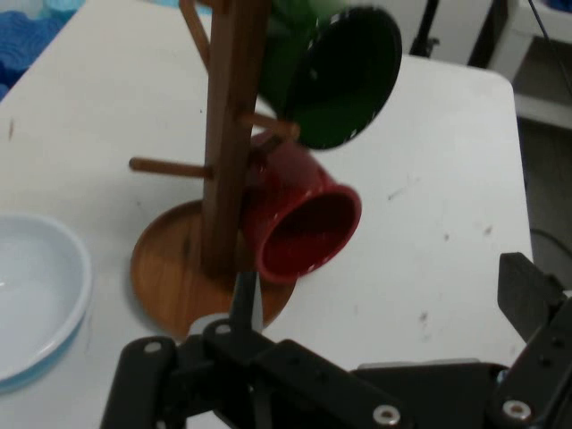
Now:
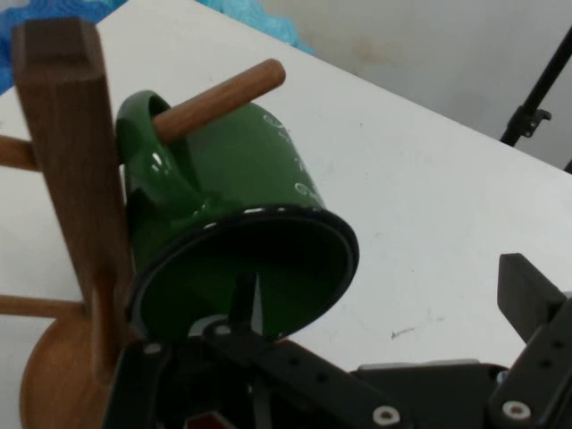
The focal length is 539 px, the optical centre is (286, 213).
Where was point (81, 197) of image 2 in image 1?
[250, 30]
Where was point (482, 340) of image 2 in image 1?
[451, 187]
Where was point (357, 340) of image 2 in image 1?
[365, 208]
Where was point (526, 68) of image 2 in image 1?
[403, 21]
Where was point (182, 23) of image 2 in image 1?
[133, 19]
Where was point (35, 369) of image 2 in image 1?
[138, 277]
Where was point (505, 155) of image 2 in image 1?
[421, 66]
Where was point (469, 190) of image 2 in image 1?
[405, 95]
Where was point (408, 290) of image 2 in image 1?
[388, 168]
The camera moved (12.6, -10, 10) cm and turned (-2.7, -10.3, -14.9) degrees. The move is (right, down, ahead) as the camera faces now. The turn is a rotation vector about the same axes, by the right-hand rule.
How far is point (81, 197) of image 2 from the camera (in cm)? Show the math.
Match in image 1: (250, 30)
Lens distortion: small
With the camera's turn undone = (250, 30) rotated by (2.7, 10.3, 14.9) degrees = (400, 9)
Disparity in x = 400 − 81 = 319 px
Pixels from centre = 400 − 286 = 114 px
Depth = (focal length × move right − pixels from centre × move ahead) / disparity = (539 × 12.6 − 114 × 10) / 319 = (6791.4 − 1140) / 319 = 5651.4 / 319 = 17.7 cm
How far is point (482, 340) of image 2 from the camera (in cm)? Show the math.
Match in image 1: (451, 187)
Lens distortion: small
With the camera's turn undone = (451, 187) rotated by (2.7, 10.3, 14.9) degrees = (568, 219)
Disparity in y = 219 − 340 = -121 px
Pixels from centre = 219 − 213 = 6 px
Depth = (focal length × move down − pixels from centre × move ahead) / disparity = (539 × (-10) − 6 × 10) / (-121) = (-5390 − 60) / (-121) = -5450 / (-121) = 45.0 cm
